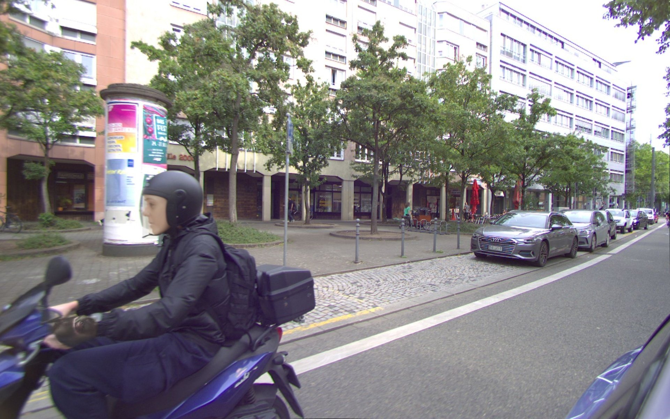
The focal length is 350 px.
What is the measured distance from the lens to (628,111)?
186 ft

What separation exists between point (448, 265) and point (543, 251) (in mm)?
2615

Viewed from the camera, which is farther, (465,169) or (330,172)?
(330,172)

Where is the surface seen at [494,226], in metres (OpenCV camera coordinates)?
(4.66, 0.58, 9.85)

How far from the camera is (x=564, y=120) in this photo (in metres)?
46.1

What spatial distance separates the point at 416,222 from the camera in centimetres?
2092

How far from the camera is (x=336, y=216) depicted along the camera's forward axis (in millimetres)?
30687

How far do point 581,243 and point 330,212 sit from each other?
20549 mm

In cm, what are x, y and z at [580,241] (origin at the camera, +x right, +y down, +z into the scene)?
(812, 113, 1127)

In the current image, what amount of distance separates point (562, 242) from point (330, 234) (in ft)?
28.6

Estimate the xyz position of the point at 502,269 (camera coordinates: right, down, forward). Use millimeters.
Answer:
(4270, 1528, 8608)

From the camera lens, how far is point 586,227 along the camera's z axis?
1290 cm

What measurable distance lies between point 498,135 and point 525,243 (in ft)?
32.2

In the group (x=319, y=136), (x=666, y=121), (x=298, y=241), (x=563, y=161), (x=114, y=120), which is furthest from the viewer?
(x=666, y=121)

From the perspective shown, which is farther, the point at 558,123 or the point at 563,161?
the point at 558,123

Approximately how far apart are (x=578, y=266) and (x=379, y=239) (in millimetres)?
6634

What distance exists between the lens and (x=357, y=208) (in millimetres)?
31819

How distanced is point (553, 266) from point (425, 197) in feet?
89.2

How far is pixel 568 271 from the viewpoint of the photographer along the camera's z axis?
28.0 feet

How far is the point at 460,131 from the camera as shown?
17.7 metres

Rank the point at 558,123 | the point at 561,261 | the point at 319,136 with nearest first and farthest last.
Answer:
the point at 561,261 < the point at 319,136 < the point at 558,123

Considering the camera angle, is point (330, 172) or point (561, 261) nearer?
point (561, 261)

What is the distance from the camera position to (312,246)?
1105cm
